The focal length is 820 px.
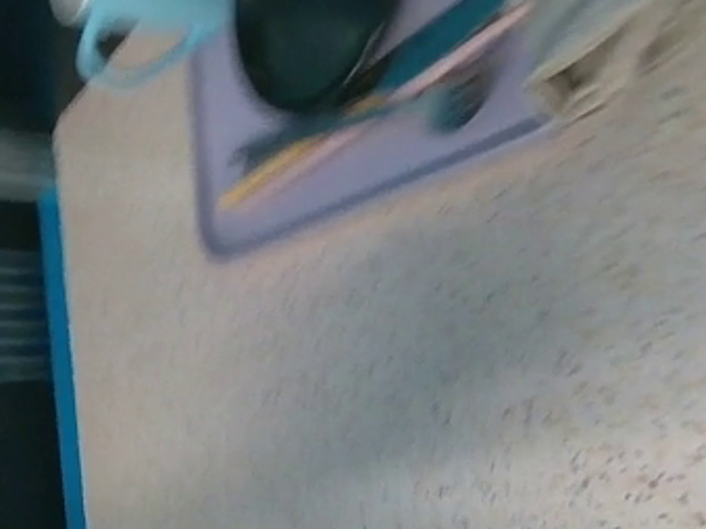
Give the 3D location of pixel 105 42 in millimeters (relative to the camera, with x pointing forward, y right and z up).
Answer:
(683, -206, 183)

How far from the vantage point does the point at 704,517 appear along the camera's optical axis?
0.928 feet

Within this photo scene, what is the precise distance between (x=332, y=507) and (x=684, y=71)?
0.28 metres

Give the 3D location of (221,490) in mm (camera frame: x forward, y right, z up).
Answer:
(530, -88, -151)

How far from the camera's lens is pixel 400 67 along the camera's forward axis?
1.322 ft

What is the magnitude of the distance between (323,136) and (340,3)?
69 millimetres

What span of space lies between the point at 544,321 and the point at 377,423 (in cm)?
11.6

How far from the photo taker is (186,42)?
0.54 m

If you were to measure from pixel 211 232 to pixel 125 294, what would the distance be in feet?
0.50

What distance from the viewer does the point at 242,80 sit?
0.49m

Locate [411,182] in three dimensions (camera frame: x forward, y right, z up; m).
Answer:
(0.399, 0.028, 0.039)

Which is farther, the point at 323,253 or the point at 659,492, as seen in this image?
the point at 323,253

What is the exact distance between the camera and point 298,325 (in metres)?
0.47

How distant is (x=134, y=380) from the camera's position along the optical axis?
64.0 cm

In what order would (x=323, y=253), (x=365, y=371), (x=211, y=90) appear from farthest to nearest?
(x=211, y=90) > (x=323, y=253) > (x=365, y=371)

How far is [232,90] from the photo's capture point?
0.53 metres

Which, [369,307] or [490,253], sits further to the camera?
[369,307]

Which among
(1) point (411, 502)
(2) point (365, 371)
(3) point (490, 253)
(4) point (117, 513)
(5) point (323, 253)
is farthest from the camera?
(4) point (117, 513)

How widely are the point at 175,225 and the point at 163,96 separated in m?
0.10

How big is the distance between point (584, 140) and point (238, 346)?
0.27 meters

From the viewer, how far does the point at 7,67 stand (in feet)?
2.29

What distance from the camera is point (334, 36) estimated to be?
1.450 feet

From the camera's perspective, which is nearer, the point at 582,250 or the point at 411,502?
the point at 582,250
